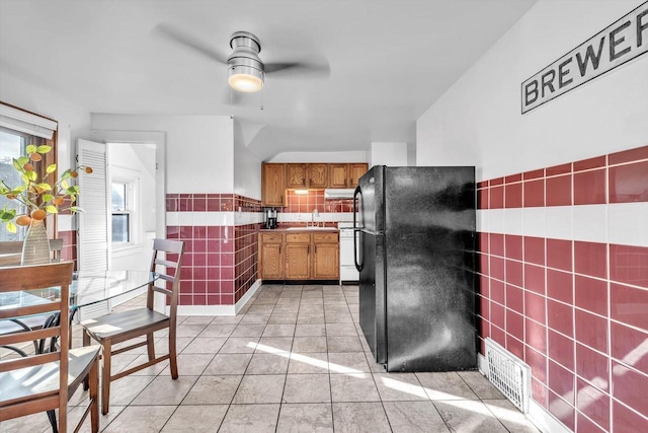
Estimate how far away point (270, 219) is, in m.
5.457
